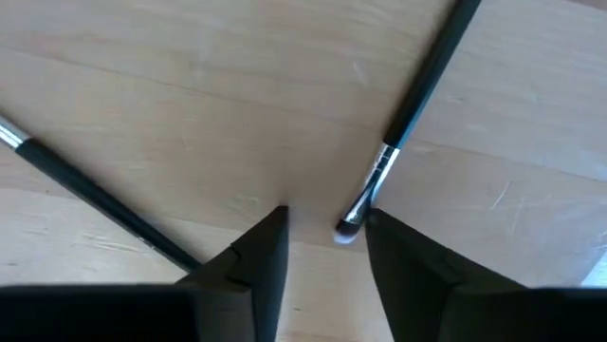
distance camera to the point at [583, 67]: 9 cm.
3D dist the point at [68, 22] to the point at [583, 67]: 14 cm.
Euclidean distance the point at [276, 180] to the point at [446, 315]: 6 cm.
